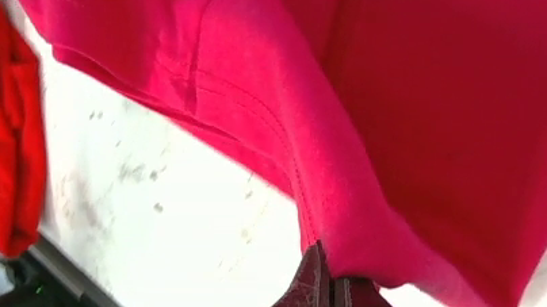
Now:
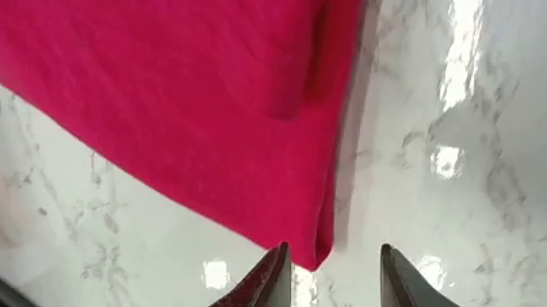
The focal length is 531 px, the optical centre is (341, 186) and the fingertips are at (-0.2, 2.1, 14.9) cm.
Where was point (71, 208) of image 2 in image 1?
[198, 211]
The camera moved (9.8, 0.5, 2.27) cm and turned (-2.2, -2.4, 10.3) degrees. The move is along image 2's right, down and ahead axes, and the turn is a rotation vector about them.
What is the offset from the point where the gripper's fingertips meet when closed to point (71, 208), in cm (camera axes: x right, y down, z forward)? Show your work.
Same point in image 1: (198, 211)
Lens distortion: small
Corrected for the turn = (198, 211) rotated by (2.2, 2.4, -10.3) degrees = (227, 213)
Shift in x = 227 - 71 = 156 px
Pixels from centre = 227 - 341 = -114 px
Depth = (focal length · move right - pixels from centre · move ahead) / shift = (531 · 9.8 - (-114) · 2.27) / 156 = (5203.8 - (-258.78)) / 156 = 5462.58 / 156 = 35.0 cm
Right of the camera ≈ -18.0 cm
Down from the camera ≈ 1.5 cm
From the fingertips = (right, down, depth) - fingertips = (-18.0, 1.5, 35.0) - (-0.2, 2.1, 14.9) = (-17.8, -0.6, 20.1) cm
Between the fingers? no
